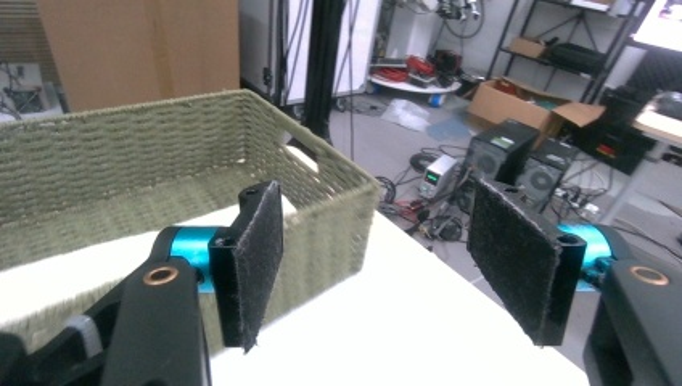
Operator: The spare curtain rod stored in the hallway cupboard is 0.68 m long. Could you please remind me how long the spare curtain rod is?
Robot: The spare curtain rod is 0.68 m long.
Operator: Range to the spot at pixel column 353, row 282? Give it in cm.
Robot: 38.5 centimetres
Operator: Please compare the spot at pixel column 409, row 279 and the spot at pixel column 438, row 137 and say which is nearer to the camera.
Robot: the spot at pixel column 409, row 279
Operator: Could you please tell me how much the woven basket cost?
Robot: I'm sorry, but I can't tell the basket's price from the photo.
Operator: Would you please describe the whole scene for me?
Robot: A woven basket sits on a white surface on the left, with the two padded fingers of a gripper in the foreground. Behind them is a cluttered workspace with cardboard boxes, electronic equipment, shelving and many cables on the floor.
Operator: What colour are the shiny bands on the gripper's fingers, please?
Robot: The shiny bands are bright blue.
